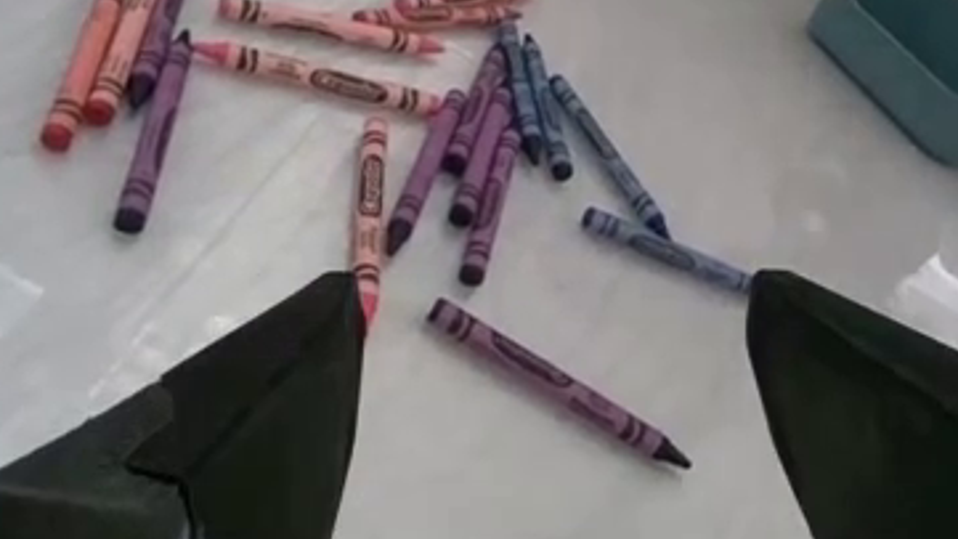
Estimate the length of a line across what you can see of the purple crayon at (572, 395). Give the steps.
Physical size ≈ 8.4 cm
Endpoints: (431, 308), (686, 466)
Size in pixels = √((686 - 431)² + (466 - 308)²) = 300 px
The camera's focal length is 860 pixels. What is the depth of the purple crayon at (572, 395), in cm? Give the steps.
Distance = focal length × physical size / size in pixels = 860 × 8.4 / 300 = 24.1 cm
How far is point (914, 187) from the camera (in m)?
0.460
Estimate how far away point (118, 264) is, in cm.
20.9
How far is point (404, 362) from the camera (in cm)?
22.8
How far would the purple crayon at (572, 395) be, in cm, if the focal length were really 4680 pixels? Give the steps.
Distance = focal length × physical size / size in pixels = 4680 × 8.4 / 300 = 131.0 cm
